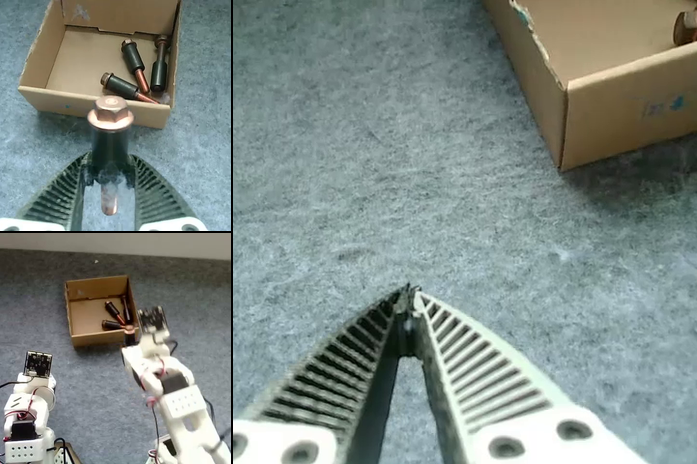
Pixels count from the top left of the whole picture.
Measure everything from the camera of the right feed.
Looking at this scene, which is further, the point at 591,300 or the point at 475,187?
the point at 475,187

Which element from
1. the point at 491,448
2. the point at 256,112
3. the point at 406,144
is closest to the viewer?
the point at 491,448

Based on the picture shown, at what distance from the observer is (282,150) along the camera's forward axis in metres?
0.234

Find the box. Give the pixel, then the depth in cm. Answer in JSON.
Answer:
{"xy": [630, 97], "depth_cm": 16.2}

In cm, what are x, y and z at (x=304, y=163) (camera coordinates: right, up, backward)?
(-8.5, 3.6, -22.7)

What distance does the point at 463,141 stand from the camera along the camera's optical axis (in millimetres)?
215

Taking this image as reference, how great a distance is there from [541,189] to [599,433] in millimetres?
131

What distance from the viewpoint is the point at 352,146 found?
22.7cm

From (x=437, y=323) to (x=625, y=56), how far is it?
174 mm

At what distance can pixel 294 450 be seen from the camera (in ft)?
0.230

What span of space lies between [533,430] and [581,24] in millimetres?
218

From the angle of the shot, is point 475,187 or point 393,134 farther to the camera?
point 393,134

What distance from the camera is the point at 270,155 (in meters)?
0.233

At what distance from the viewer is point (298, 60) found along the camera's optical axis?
0.264 m

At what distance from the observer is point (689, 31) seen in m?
0.202

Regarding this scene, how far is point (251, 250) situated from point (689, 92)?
0.660 feet

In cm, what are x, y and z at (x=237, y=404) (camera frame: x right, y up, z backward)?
(-9.4, -7.2, -17.6)

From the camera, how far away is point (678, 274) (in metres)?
0.170
